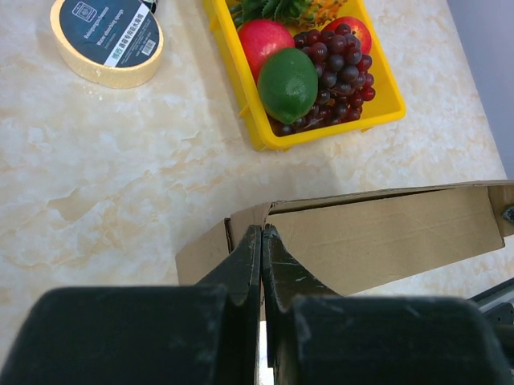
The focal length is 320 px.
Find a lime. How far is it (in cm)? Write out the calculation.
Position in the image: (287, 78)
Endpoints: (270, 56), (305, 114)
Apparent span = √((305 − 270)² + (114 − 56)²) = 68 px
True span ≈ 7.2 cm
Distance = focal length × true span ÷ apparent span = 320 × 7.2 ÷ 68 = 33.9 cm
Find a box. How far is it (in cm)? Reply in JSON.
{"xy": [386, 108], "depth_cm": 47.6}
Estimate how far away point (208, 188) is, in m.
0.374
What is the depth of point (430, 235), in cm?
24.8
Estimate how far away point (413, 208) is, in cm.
24.8
